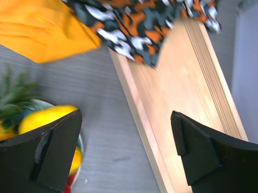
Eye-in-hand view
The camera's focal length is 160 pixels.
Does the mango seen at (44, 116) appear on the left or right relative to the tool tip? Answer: left
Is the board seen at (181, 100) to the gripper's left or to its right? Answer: right
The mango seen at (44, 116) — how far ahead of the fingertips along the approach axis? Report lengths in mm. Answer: 58mm
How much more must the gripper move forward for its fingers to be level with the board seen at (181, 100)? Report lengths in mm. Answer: 167mm
